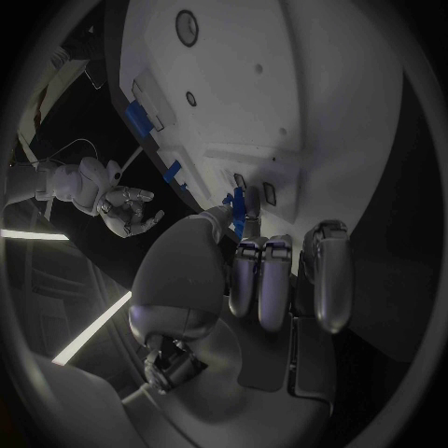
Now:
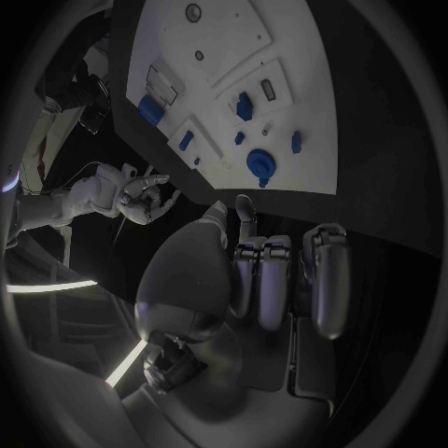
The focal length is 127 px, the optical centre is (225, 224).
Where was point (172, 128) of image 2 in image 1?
[162, 142]
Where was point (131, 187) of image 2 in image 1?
[112, 196]
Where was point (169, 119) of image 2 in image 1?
[160, 134]
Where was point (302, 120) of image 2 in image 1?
[299, 235]
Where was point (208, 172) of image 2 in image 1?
[197, 197]
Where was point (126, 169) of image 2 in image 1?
[111, 169]
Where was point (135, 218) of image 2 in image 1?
[114, 229]
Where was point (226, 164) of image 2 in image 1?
[212, 204]
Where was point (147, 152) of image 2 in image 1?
[140, 139]
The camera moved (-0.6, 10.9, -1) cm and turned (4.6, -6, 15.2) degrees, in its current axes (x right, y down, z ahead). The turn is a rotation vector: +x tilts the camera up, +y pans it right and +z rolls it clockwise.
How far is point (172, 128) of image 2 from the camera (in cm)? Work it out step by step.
Match in image 1: (162, 142)
Lens distortion: too large to triangulate
Depth ≈ 26.9 cm
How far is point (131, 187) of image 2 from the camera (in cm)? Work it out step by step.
Match in image 1: (112, 196)
Lens distortion: too large to triangulate
Depth ≈ 25.9 cm
